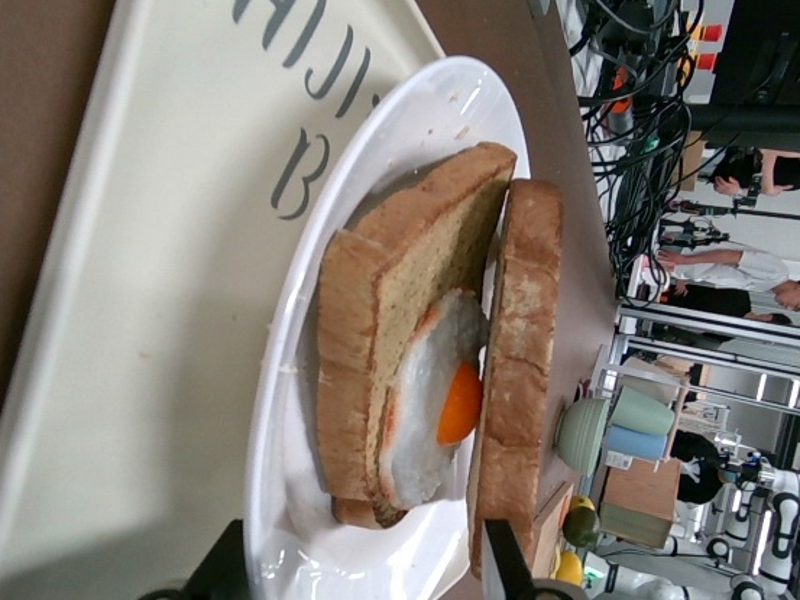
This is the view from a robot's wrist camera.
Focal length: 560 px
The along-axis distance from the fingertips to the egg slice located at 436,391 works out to 3.4 centimeters.
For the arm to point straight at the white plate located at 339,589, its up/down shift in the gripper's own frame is 3.7 centimeters down.
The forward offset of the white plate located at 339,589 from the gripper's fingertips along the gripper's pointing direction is 4.0 centimeters.
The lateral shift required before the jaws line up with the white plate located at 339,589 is 1.4 centimeters left.
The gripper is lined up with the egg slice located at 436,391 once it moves 2.1 centimeters right and 3.9 centimeters up.
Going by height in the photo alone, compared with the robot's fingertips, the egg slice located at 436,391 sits higher.
